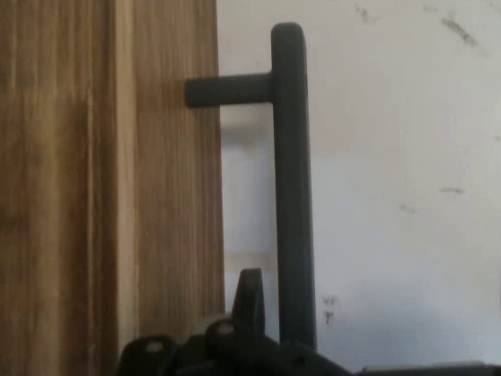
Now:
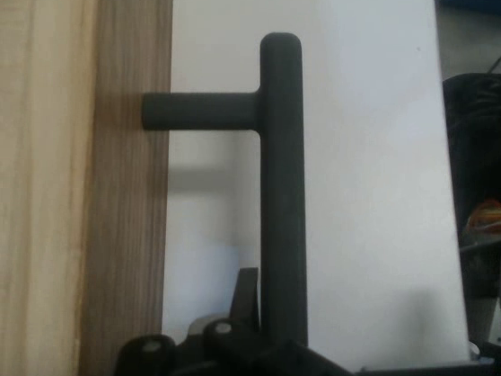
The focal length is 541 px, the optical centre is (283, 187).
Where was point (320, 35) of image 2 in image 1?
out of view
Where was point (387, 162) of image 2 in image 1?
out of view
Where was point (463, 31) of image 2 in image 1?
out of view
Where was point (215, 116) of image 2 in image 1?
moved
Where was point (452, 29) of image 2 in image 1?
out of view
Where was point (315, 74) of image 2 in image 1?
out of view
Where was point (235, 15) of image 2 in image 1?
out of view
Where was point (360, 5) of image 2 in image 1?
out of view
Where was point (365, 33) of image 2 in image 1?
out of view
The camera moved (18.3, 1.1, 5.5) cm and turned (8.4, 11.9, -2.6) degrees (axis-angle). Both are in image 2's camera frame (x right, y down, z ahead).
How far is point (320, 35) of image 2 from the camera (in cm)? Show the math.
Same point in image 1: out of view, so can't triangulate
Depth ≈ 27.7 cm
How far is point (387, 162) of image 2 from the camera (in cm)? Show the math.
Same point in image 1: out of view, so can't triangulate
Depth ≈ 26.3 cm
